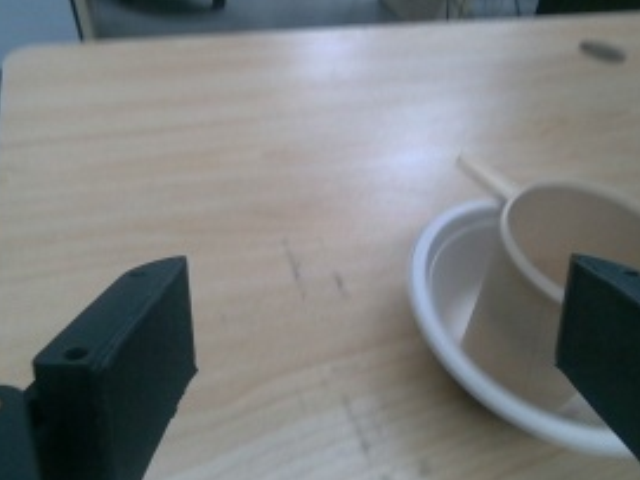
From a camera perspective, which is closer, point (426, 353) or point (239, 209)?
point (426, 353)

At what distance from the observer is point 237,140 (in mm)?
357

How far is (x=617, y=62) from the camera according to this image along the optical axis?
520mm

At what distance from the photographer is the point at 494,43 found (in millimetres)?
519

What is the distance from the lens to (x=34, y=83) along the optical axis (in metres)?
0.382

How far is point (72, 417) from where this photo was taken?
6.6 cm

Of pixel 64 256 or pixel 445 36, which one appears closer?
pixel 64 256

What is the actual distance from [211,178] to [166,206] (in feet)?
0.121

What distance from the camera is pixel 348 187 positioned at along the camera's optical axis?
0.332 meters

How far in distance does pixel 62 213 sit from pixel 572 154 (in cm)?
35.5

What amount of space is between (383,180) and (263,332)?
0.143 metres

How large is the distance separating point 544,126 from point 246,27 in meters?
1.630

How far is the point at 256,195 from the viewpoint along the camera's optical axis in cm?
31.9

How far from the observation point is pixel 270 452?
209 millimetres

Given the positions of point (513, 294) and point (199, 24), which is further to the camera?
point (199, 24)

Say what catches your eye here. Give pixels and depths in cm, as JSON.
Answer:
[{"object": "bowl", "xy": [442, 268], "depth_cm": 25.4}]

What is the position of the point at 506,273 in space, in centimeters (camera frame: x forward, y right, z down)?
(18.5, 6.8, 1.2)

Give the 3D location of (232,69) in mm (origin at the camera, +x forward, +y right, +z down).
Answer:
(425, -72, -139)
